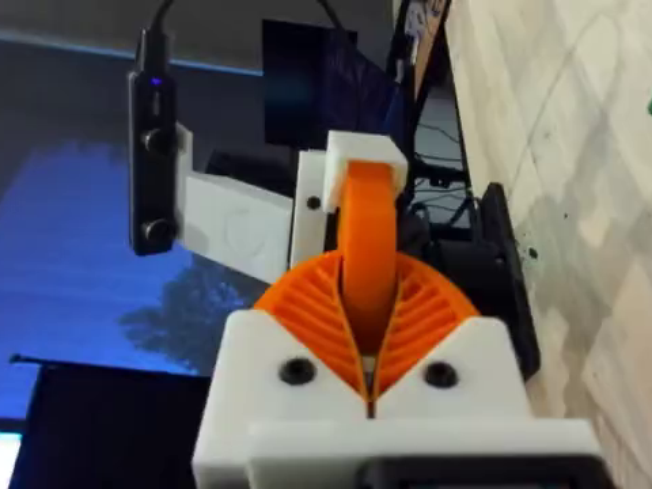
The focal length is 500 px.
what is distance of the spot at column 49, row 313 to the camera
A. 455 centimeters B. 239 centimeters
-> B. 239 centimeters
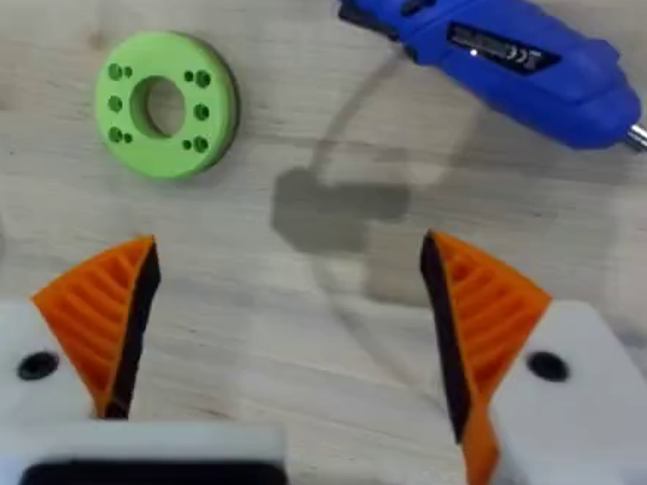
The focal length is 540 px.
what is distance of the blue screwdriver @ column 491, row 46 to the camera
A. 40 centimeters B. 25 centimeters
-> B. 25 centimeters
